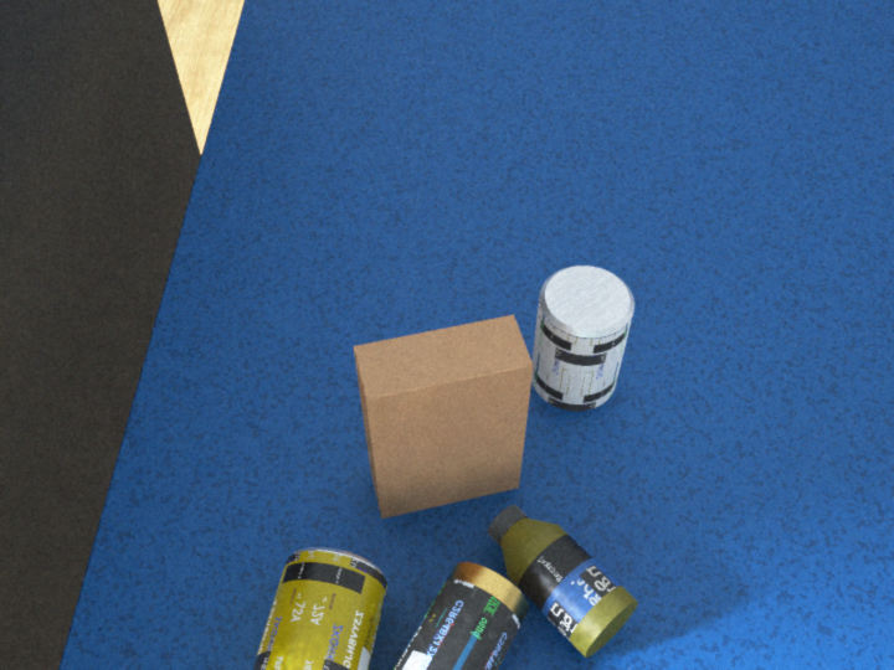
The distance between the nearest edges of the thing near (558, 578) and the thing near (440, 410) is 1.1in.
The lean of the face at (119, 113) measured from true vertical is 0 deg.
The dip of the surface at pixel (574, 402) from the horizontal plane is 90 deg.
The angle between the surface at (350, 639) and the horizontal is 45 deg.
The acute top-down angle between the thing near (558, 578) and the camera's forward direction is 41 deg.
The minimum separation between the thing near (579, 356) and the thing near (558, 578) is 4.4in.
